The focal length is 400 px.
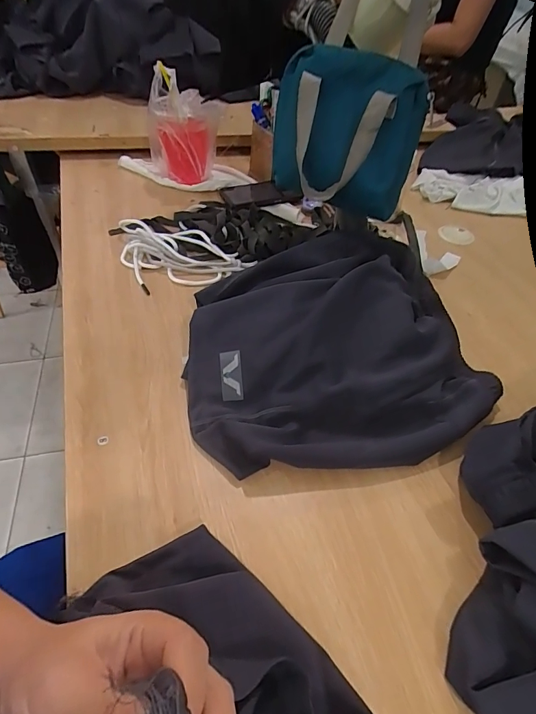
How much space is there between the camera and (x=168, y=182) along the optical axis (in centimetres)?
82.0

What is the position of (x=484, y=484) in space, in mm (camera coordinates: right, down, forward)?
(208, 122, 381)

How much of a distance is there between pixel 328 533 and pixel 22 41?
4.413ft

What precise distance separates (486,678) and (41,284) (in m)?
1.314

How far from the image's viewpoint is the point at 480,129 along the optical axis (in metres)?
1.000

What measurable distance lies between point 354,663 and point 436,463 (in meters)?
0.210

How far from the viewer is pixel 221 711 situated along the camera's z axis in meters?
0.158

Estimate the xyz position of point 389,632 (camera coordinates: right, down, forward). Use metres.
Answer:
(0.101, 0.230, 0.332)

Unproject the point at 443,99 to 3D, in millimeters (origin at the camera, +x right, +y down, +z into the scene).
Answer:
(601, -884, 1368)

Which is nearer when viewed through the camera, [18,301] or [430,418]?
[430,418]

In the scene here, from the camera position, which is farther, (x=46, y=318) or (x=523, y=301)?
(x=46, y=318)

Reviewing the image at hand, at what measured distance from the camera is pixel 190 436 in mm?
444

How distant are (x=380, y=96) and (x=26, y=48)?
1060 millimetres

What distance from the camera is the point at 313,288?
48.7 centimetres

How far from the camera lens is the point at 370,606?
345mm

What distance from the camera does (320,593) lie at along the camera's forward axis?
13.75 inches

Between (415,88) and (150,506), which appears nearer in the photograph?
(150,506)

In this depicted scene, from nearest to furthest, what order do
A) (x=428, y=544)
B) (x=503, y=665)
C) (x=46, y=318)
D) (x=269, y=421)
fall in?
(x=503, y=665) → (x=428, y=544) → (x=269, y=421) → (x=46, y=318)

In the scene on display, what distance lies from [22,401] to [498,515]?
1426 millimetres

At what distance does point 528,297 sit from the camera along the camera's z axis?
2.130 ft

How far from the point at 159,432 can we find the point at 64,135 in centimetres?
77.5

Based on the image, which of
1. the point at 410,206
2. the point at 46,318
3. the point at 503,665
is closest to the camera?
the point at 503,665

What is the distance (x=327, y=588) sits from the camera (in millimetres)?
353
